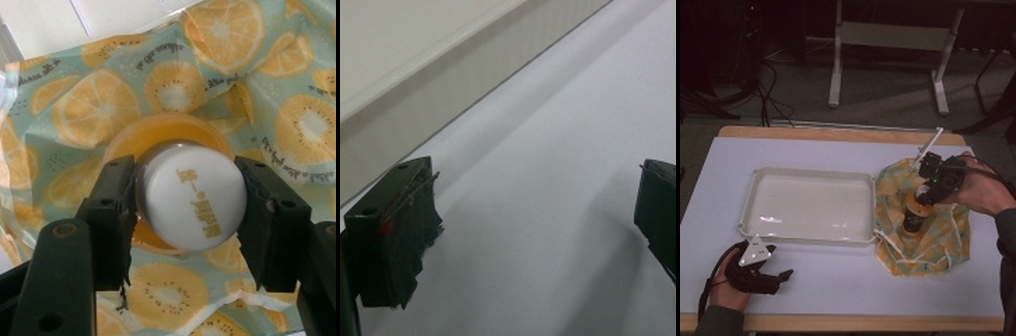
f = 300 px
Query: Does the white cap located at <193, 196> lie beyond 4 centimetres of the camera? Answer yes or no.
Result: Yes
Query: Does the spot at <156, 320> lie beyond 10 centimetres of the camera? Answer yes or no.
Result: Yes
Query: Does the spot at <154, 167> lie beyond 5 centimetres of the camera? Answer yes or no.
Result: Yes
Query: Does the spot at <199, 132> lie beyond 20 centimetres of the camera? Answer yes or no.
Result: No
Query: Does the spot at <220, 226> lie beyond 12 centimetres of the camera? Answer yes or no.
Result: No
